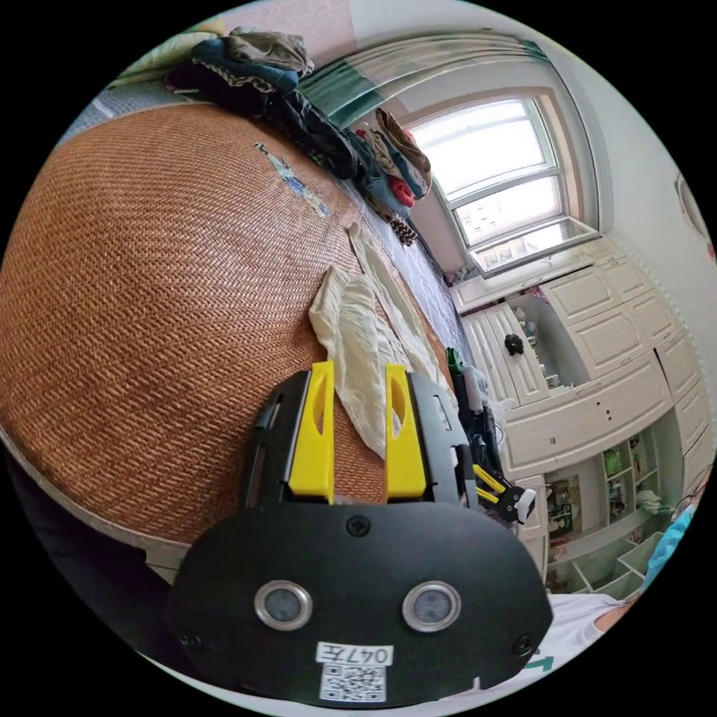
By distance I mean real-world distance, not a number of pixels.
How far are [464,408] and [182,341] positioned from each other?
3.872 feet

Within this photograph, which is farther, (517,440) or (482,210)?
(482,210)

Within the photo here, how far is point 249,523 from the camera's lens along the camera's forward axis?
0.145ft

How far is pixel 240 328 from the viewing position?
162 mm

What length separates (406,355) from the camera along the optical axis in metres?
0.53

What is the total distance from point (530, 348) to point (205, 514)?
2538mm

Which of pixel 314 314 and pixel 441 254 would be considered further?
pixel 441 254

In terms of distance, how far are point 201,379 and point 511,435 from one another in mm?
2158

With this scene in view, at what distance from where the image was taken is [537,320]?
222.1 cm

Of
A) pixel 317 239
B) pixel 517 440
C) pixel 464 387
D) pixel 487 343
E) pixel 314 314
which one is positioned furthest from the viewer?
pixel 487 343

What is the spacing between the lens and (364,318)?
297 mm

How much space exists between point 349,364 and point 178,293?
0.677 ft

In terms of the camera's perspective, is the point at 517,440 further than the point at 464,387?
Yes

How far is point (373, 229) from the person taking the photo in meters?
0.70

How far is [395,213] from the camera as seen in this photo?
3.247 feet

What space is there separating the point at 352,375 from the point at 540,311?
2947 millimetres

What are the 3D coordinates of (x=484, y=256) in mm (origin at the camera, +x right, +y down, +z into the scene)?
(1809, -1585, 2529)

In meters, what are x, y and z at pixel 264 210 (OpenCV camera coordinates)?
(-0.132, -0.213, 0.225)

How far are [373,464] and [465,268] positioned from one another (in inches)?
127.78

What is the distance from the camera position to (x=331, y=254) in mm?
354

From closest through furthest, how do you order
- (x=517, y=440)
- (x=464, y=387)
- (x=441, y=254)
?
(x=464, y=387), (x=517, y=440), (x=441, y=254)

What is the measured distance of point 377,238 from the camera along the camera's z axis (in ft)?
2.31

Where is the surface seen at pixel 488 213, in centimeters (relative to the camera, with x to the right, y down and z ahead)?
(183.6, -217.2, 220.8)
